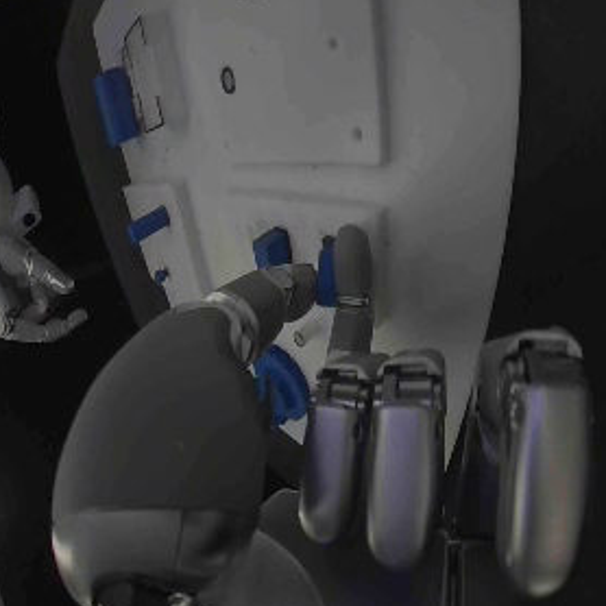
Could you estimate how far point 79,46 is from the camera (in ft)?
1.023

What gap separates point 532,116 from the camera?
0.256ft

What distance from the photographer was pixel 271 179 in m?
0.170

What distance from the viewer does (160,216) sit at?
0.252 metres

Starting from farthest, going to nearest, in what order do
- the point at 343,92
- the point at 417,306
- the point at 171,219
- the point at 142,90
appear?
the point at 171,219 > the point at 142,90 > the point at 417,306 > the point at 343,92

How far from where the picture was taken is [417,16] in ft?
0.276

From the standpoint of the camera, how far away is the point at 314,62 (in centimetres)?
11.0

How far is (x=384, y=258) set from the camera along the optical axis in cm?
13.6

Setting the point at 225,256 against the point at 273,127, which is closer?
the point at 273,127

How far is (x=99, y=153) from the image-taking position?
40.9cm

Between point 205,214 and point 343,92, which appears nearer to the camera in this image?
point 343,92

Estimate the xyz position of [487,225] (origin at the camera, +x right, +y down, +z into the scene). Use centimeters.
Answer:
(7.0, -2.4, 10.0)

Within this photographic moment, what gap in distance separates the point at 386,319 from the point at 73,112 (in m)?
0.666

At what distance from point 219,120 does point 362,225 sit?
10.5 centimetres

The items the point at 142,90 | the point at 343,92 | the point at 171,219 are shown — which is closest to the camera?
the point at 343,92

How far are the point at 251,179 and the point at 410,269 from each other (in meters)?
0.108

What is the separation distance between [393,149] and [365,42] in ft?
0.119

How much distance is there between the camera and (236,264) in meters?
0.218

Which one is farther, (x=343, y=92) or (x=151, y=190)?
(x=151, y=190)

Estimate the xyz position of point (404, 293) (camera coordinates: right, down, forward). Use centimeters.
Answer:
(4.9, -0.4, 14.0)

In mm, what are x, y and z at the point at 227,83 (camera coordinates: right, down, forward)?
(-42, -100, 148)

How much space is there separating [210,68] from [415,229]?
0.138 m
